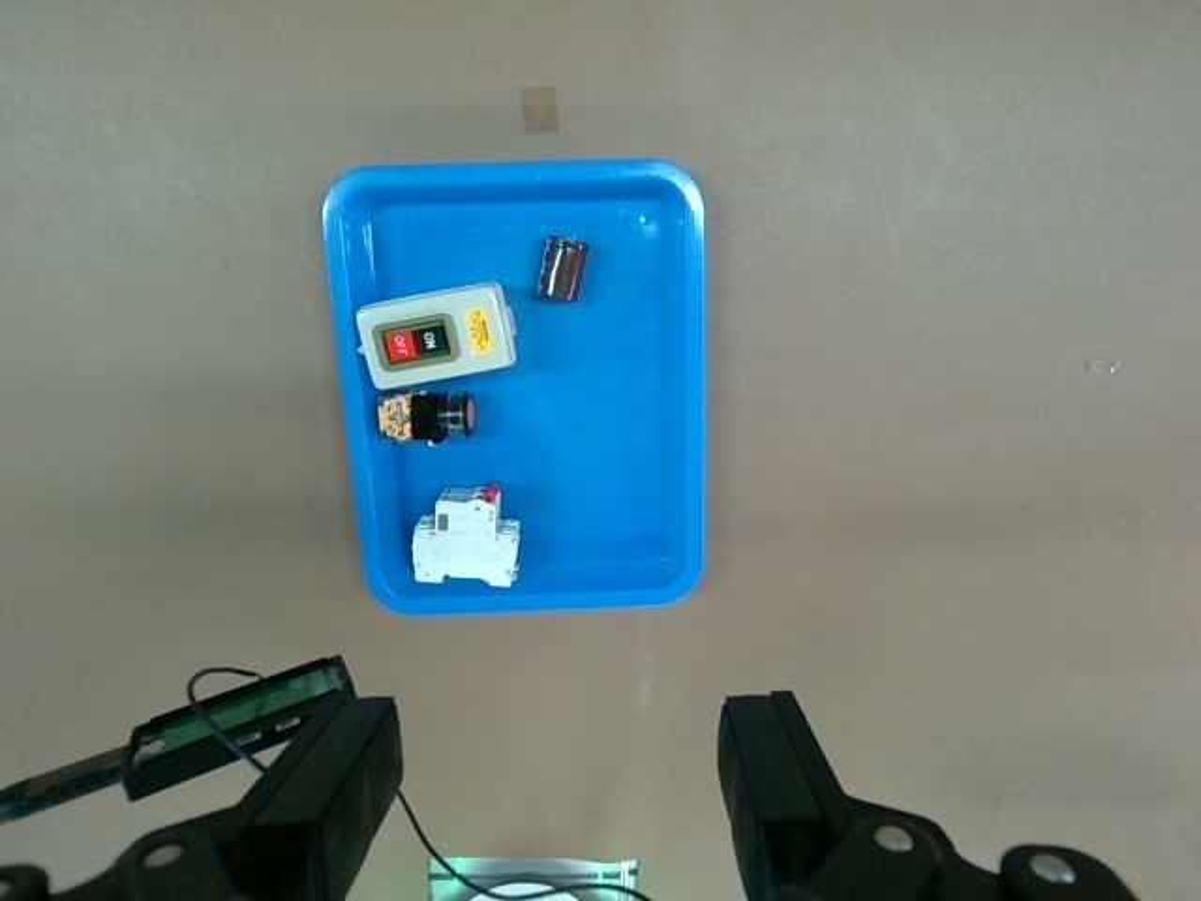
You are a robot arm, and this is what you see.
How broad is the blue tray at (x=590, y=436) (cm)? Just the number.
26.2
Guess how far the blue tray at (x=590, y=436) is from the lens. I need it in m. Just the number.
0.570
